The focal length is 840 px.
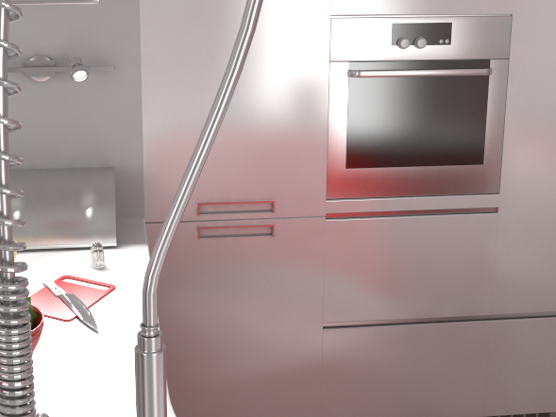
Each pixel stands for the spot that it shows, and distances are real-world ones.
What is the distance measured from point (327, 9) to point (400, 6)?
0.78ft

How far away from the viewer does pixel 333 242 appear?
2.83 meters

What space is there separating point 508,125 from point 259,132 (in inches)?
33.0

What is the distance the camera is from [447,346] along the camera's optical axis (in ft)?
9.89

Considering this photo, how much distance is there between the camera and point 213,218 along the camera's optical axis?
2732 millimetres

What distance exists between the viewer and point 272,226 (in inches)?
109

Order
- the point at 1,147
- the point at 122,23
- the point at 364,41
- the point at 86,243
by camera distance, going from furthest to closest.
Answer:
the point at 364,41 → the point at 122,23 → the point at 86,243 → the point at 1,147

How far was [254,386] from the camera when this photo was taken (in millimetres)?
2914

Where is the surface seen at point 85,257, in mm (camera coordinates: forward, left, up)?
(2290, 533, -135)

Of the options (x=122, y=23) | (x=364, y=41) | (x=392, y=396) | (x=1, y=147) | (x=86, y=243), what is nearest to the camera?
(x=1, y=147)

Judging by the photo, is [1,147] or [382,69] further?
[382,69]

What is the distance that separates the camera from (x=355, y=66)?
2695 millimetres

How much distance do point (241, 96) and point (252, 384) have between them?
3.27 ft

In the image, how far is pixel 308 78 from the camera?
8.77ft

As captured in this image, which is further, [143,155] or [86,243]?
[143,155]

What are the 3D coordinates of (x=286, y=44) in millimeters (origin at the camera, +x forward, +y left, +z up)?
(2634, -26, 517)

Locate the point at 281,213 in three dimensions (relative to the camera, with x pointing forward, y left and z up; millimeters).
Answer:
(2773, -11, -17)

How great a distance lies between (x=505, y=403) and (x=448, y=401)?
0.70 ft

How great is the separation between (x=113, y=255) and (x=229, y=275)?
1.88 feet

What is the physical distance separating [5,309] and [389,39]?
2.19 m

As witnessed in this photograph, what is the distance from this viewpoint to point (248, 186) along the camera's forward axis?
2.73 meters

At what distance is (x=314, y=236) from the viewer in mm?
2814

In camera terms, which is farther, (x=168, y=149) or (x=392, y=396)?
(x=392, y=396)
